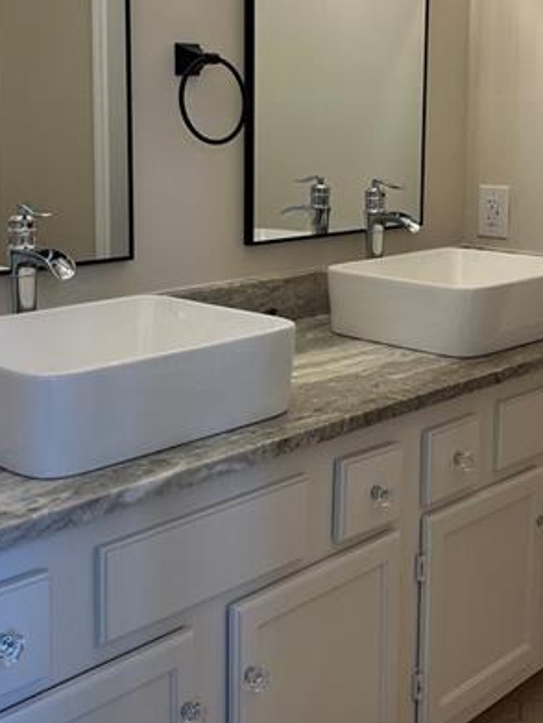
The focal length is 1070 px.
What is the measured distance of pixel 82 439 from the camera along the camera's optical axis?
1310 millimetres

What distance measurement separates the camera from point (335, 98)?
2288 mm

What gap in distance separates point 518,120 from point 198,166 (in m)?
0.96

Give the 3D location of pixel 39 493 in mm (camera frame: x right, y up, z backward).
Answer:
(-269, -151, -1271)

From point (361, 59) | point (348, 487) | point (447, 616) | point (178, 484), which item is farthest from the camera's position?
point (361, 59)

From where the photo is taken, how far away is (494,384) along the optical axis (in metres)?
1.89

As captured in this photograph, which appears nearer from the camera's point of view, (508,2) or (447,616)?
(447,616)

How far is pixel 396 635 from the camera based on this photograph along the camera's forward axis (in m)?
1.82

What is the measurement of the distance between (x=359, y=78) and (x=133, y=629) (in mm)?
1415

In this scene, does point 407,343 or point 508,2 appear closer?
point 407,343

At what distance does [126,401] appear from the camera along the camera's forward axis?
134 centimetres

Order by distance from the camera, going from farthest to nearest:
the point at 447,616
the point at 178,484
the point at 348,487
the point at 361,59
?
the point at 361,59, the point at 447,616, the point at 348,487, the point at 178,484

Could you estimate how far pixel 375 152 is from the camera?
241 cm

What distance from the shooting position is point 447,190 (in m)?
2.66

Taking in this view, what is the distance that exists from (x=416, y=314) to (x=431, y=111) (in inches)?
31.1

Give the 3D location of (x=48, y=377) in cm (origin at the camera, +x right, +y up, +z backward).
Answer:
(-26, -2, -126)

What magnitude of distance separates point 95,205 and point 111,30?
12.1 inches

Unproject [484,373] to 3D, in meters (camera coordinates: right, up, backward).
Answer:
(0.37, -0.02, -1.86)

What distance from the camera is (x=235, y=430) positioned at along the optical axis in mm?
1511

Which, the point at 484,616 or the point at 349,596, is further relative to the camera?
the point at 484,616

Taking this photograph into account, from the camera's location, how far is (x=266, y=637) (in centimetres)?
157

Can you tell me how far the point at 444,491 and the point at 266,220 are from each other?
0.67 meters

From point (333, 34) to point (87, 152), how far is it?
2.34 feet
